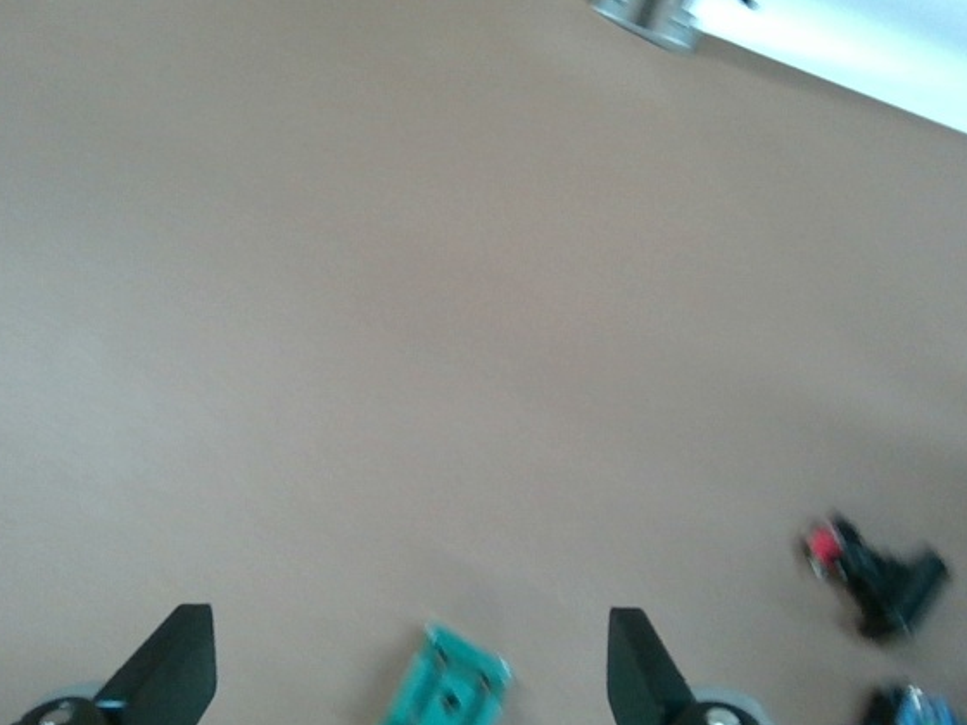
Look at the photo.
Suppose you drive the end effector forward by 8.6 centimetres. Would you still come up short of the load switch at 439,722?
A: No B: Yes
=> B
Is the load switch at 439,722 on the gripper's line, within 4 centimetres?
A: No B: Yes
=> A
